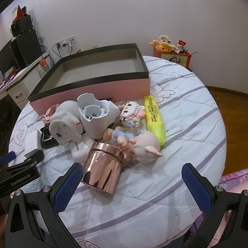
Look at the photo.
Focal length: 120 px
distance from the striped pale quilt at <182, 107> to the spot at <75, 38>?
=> 127.0 centimetres.
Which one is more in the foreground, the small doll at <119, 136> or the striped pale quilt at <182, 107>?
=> The small doll.
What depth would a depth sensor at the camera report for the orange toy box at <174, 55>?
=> 83.6 centimetres.
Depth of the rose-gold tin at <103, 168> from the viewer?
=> 12.4 centimetres.
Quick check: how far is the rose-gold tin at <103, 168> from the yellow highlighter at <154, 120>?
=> 10.5 centimetres.
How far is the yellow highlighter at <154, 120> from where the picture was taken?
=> 18.0 centimetres.
